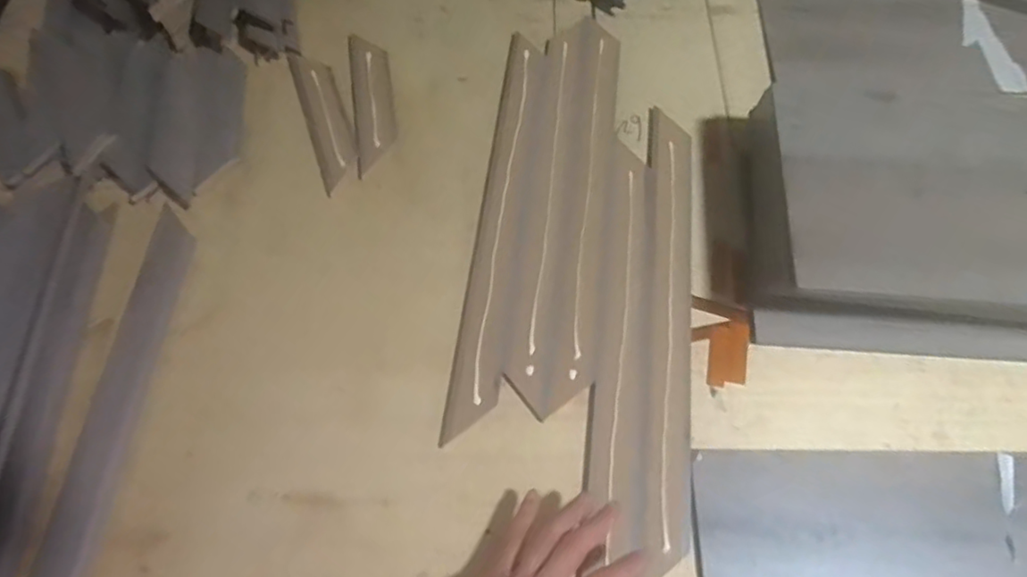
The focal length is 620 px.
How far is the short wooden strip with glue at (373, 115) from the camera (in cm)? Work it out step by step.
Edges: (351, 35), (362, 178)
Physical span: about 16.9 cm
Span in pixels = sqrt((362 - 351)^2 + (178 - 35)^2) = 143 px
Depth = focal length * physical span / span in pixels = 620 * 16.9 / 143 = 73.3 cm
